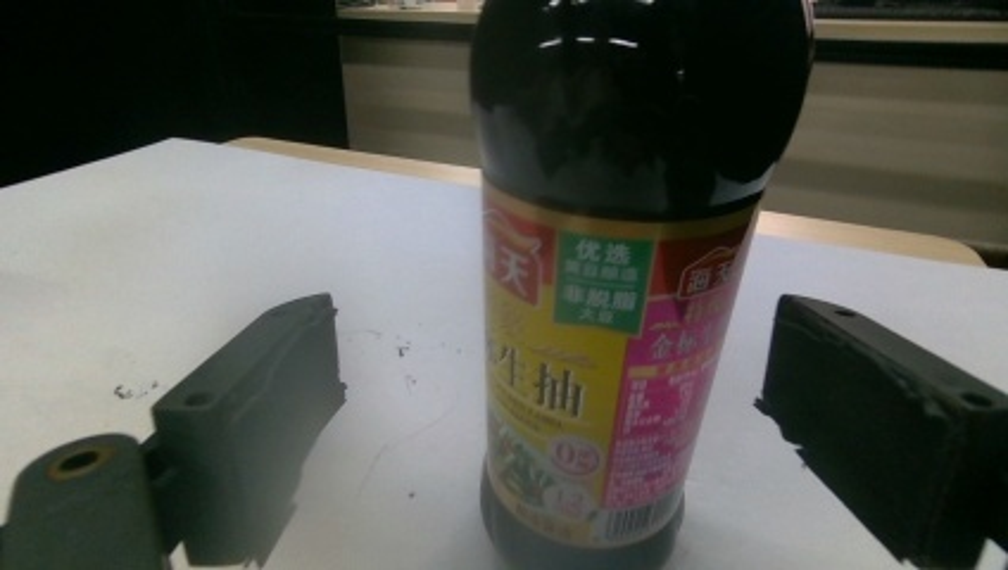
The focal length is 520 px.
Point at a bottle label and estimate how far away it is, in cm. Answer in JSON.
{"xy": [609, 290], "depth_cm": 10.2}
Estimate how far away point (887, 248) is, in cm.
42.4
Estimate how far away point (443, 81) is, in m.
1.494
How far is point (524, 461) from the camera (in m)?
0.135
